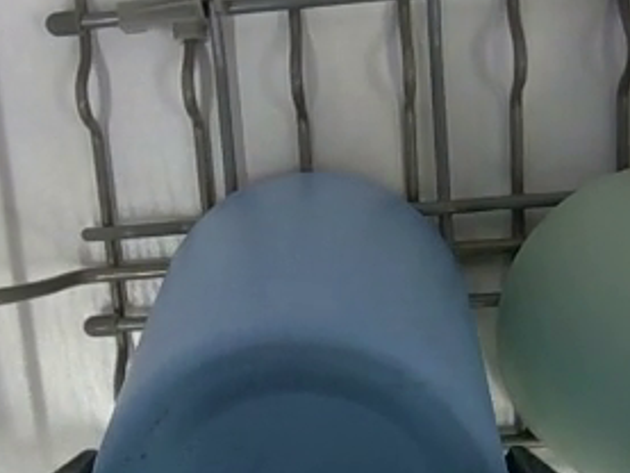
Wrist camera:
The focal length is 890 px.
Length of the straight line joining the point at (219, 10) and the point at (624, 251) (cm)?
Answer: 12.6 cm
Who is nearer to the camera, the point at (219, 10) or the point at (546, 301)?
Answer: The point at (546, 301)
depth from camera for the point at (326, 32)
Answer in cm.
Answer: 25.0 cm
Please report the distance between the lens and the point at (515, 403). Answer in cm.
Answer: 23.0 cm
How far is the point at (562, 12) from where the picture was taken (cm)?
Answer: 24.7 cm
